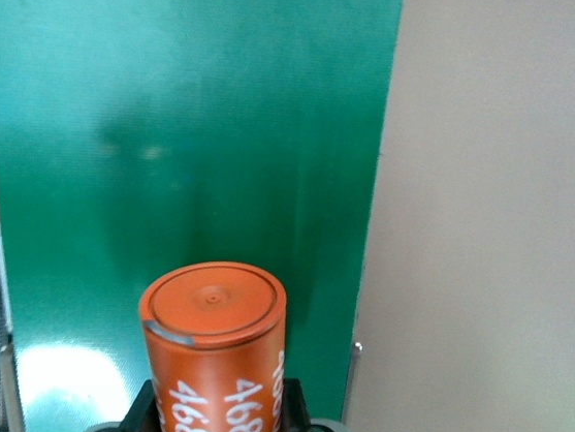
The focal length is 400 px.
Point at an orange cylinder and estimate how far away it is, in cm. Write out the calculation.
Position in the image: (214, 316)
Opposite edges: (153, 377), (282, 377)
Apparent size = 282 - 153 = 129 px
Real size ≈ 4.0 cm
Depth = focal length × real size / apparent size = 400 × 4.0 / 129 = 12.4 cm
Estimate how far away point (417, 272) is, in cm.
26.0
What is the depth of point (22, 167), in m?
0.149
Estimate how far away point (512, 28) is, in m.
0.223
